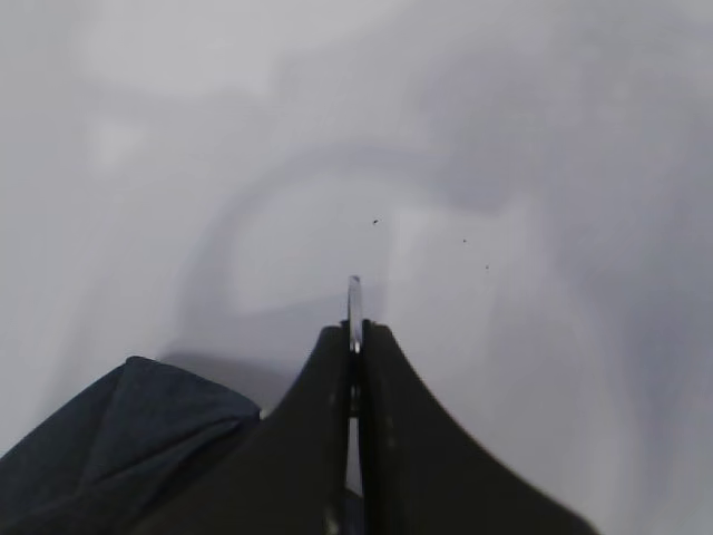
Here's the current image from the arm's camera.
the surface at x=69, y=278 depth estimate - 24.5 centimeters
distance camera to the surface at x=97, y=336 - 23.8 centimeters
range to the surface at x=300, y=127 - 23.6 centimeters
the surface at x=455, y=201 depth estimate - 21.9 centimeters
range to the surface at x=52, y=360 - 24.0 centimeters
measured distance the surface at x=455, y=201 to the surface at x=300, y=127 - 7.4 centimeters
